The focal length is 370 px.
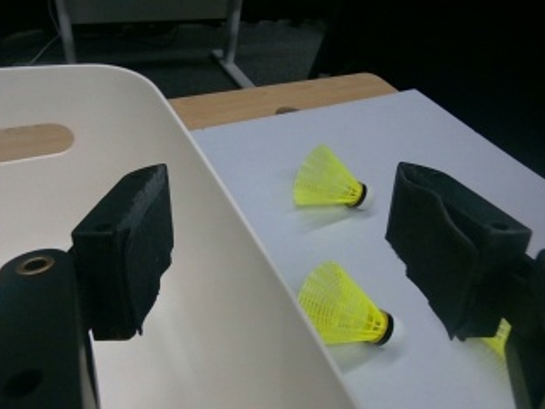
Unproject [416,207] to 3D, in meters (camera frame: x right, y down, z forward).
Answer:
(0.036, 0.001, 0.095)

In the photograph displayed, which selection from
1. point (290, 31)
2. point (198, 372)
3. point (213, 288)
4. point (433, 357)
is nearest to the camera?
point (213, 288)

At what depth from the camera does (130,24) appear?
1868 millimetres

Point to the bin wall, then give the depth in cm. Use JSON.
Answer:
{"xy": [235, 256], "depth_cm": 17.2}

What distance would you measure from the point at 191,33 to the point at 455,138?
6.271ft

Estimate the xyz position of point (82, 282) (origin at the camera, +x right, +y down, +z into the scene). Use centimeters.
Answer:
(-3.8, 1.5, 7.2)

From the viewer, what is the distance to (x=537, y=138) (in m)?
0.828

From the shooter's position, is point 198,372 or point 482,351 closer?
point 198,372

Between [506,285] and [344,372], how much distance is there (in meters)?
0.226

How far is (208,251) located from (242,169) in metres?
0.213

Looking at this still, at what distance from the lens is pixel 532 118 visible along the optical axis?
0.834 m

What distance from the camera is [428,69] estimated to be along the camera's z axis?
1.074 metres

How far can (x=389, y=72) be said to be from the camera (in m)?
1.219

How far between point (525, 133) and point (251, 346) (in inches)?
35.90

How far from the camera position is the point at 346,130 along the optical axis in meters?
0.506

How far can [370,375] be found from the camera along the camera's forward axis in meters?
0.277

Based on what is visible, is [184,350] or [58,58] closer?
[184,350]

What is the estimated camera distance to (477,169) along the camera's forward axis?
1.667 ft
